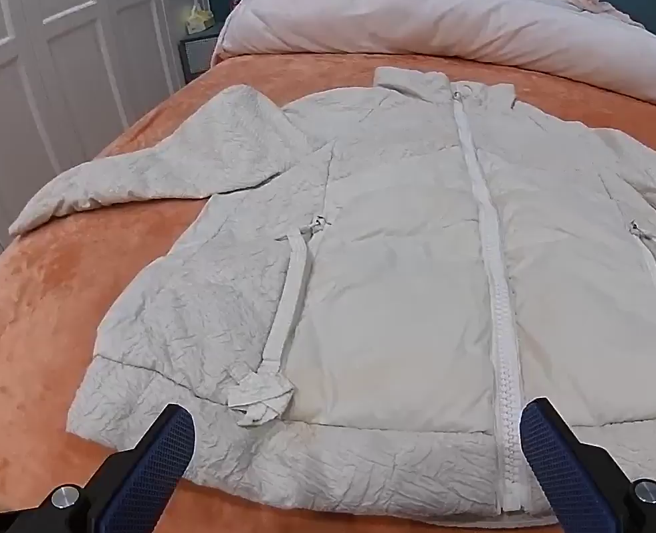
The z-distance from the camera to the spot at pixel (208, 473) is 0.183 m.
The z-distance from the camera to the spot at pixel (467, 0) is 0.772 m.
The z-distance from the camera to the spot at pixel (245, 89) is 0.521 m.
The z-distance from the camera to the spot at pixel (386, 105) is 0.540 m.
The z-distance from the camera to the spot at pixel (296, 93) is 0.708 m.
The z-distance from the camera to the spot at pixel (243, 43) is 0.962 m.
